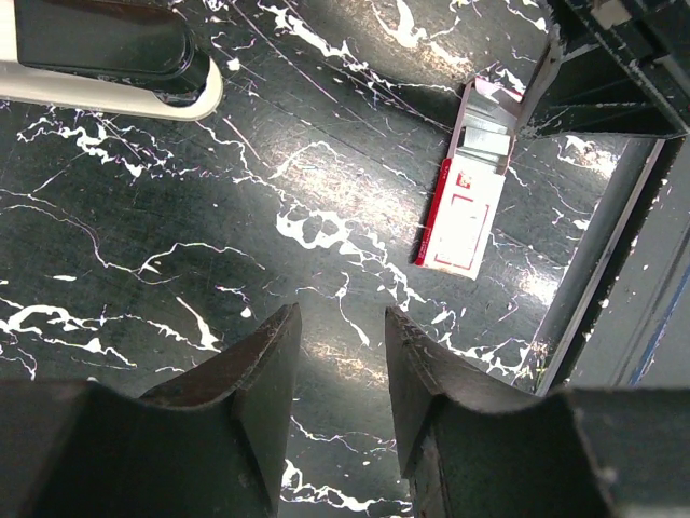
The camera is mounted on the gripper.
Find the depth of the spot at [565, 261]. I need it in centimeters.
29.8 cm
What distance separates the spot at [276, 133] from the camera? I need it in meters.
0.234 m
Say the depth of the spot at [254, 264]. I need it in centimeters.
24.2 cm
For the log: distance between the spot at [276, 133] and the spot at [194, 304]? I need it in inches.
4.2 in
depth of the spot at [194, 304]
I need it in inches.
9.3 in
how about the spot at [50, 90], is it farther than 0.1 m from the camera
Yes
